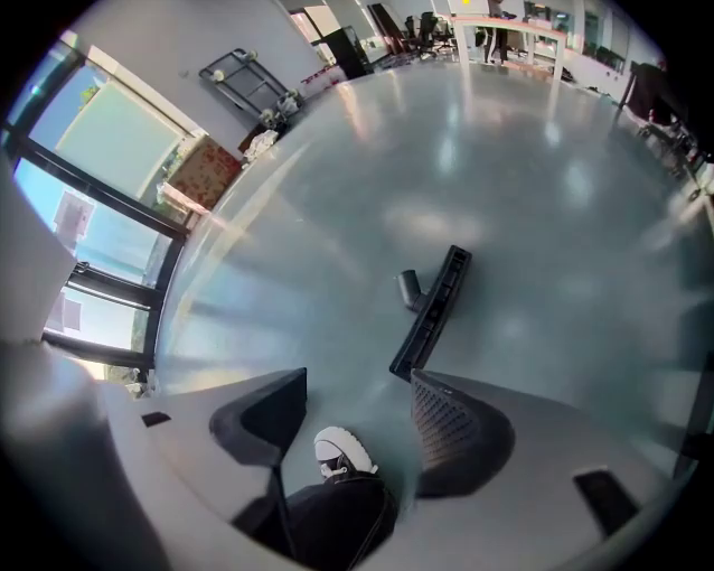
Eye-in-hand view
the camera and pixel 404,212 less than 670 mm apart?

yes

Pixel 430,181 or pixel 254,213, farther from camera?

pixel 254,213

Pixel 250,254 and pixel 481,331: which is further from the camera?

pixel 250,254

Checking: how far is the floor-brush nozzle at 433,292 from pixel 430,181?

309 mm

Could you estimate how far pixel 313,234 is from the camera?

478 mm

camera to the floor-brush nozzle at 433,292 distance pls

260 mm

